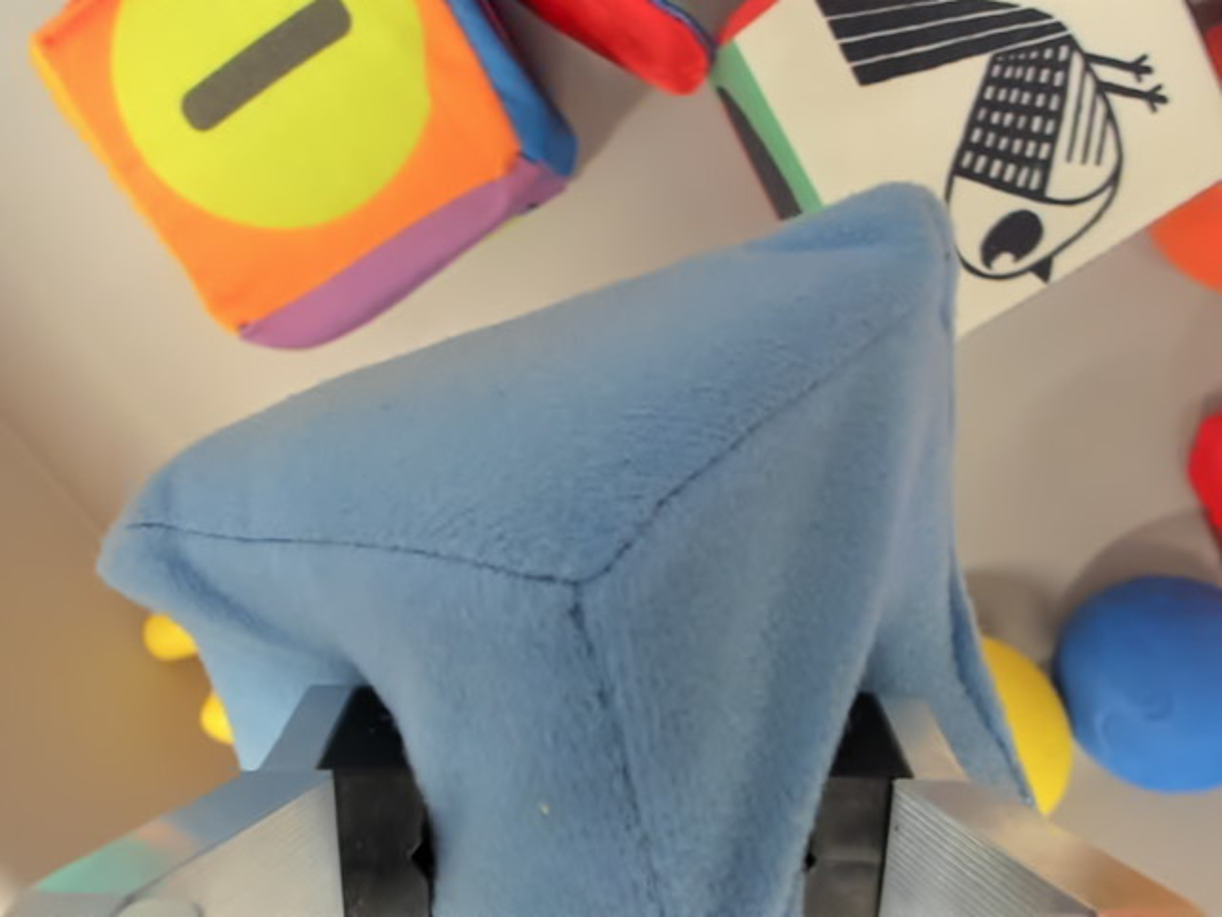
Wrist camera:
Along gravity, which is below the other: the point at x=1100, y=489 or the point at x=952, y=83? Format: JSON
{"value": "point at x=1100, y=489"}
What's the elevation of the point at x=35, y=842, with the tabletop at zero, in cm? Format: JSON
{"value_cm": 10.2}
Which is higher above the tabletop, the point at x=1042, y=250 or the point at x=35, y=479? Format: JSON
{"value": "point at x=1042, y=250"}
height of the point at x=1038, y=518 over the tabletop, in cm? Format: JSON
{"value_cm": 0.0}
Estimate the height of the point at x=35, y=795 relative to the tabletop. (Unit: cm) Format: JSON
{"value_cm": 9.3}
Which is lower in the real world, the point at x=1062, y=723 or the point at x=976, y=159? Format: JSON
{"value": "point at x=1062, y=723"}
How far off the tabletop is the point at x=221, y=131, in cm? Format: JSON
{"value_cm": 7.5}
